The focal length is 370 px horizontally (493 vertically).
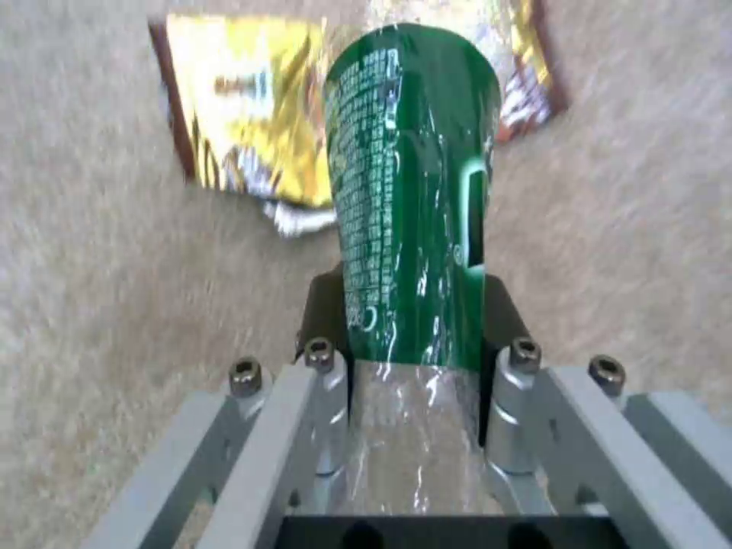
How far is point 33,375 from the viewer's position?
5.37 inches

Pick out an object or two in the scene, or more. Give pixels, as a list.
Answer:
- shiny gold snack wrapper [244, 129]
- green-labelled clear bottle [412, 197]

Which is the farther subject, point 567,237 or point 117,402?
point 567,237

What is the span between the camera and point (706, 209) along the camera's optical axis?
188 millimetres

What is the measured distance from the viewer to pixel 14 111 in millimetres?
156

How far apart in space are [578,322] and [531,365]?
100mm

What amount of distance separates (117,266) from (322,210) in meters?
0.084

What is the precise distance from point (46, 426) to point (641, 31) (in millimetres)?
316

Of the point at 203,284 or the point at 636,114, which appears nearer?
the point at 203,284

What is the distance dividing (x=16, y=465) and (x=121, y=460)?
34 millimetres

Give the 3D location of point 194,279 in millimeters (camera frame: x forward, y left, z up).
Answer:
(151, 70, -1)

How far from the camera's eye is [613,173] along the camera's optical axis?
18.7cm

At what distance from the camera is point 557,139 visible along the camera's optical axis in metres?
0.188

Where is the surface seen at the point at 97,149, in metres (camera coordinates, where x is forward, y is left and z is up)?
(0.157, 0.115, 0.040)

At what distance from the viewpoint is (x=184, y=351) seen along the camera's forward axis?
0.475 feet

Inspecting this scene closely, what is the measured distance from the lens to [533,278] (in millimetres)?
170

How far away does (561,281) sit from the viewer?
171 millimetres

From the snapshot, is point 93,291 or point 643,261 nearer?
point 93,291
